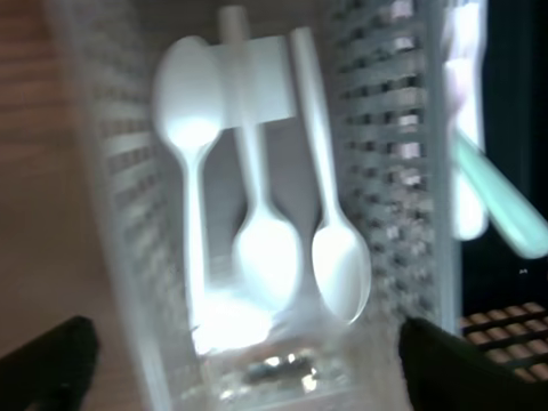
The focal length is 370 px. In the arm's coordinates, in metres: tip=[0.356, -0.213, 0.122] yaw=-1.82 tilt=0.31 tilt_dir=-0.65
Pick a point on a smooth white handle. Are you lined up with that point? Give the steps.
Smooth white handle: at (303, 41)
Spot straight below the gripper: (214, 225)
Gap right in the image ≈ 0.049 m
Gap up in the image ≈ 0.105 m
Image right, in the arm's axes = (cos(yaw), sin(yaw)) = (cos(-1.82), sin(-1.82)) = (-0.247, -0.969)
Image up, in the arm's axes = (-sin(yaw), cos(yaw)) = (0.969, -0.247)
Move = gap right * image right + gap up * image up = 0.049 * (-0.247, -0.969) + 0.105 * (0.969, -0.247) = (0.090, -0.073) m
New position = tip + move = (0.356, -0.213) + (0.090, -0.073) = (0.446, -0.286) m
Length of the move = sqrt(0.090^2 + (-0.073)^2) = 0.116 m
Lined up (within 0.02 m)? 0.116 >= 0.02, so no
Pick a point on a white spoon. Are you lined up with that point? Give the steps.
White spoon: at (340, 256)
Spot straight below the gripper: (214, 225)
Gap right in the image ≈ 0.076 m
Gap up in the image ≈ -0.019 m
Image right, in the arm's axes = (cos(yaw), sin(yaw)) = (cos(-1.82), sin(-1.82)) = (-0.247, -0.969)
Image up, in the arm's axes = (-sin(yaw), cos(yaw)) = (0.969, -0.247)
Move = gap right * image right + gap up * image up = 0.076 * (-0.247, -0.969) + (-0.019) * (0.969, -0.247) = (-0.037, -0.069) m
New position = tip + move = (0.356, -0.213) + (-0.037, -0.069) = (0.319, -0.282) m
Length of the move = sqrt((-0.037)^2 + (-0.069)^2) = 0.078 m
Lined up (within 0.02 m)? 0.078 >= 0.02, so no
